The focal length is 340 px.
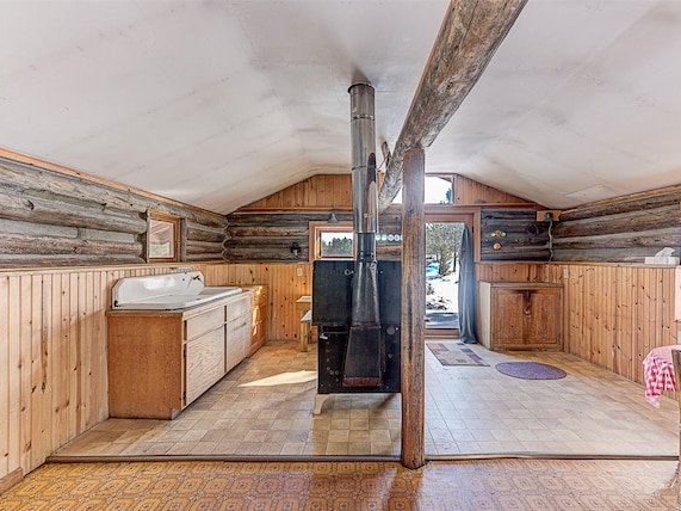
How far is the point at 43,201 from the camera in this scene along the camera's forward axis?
251cm

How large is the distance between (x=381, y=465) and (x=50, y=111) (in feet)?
10.0

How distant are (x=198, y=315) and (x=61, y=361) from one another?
3.42 feet

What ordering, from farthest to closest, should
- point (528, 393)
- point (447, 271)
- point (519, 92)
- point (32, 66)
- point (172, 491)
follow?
point (447, 271) > point (528, 393) > point (519, 92) > point (172, 491) > point (32, 66)

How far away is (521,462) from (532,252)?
13.6ft

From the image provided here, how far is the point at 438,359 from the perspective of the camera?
4.73 meters

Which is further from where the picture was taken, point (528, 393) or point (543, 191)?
point (543, 191)

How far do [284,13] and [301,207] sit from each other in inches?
154

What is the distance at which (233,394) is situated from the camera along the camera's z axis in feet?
11.7

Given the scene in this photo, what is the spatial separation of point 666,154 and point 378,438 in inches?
141

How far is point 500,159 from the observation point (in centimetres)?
439

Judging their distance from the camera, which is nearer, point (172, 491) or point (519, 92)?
point (172, 491)

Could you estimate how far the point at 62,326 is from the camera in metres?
2.58

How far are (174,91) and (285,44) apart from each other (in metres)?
0.81

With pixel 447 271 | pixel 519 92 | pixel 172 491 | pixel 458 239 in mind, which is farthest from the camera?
pixel 447 271

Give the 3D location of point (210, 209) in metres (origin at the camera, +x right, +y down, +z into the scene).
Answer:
(-1.98, -0.70, 5.23)

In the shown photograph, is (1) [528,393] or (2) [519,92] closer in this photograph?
(2) [519,92]

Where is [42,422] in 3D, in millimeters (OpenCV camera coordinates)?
(-2080, 1162, 2416)

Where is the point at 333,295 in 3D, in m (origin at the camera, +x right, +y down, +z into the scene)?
(-0.06, 0.35, 3.01)

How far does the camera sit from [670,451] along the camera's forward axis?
242cm

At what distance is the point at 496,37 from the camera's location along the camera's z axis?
1359 mm

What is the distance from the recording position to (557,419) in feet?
9.70

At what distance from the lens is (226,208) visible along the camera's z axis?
5.48 meters
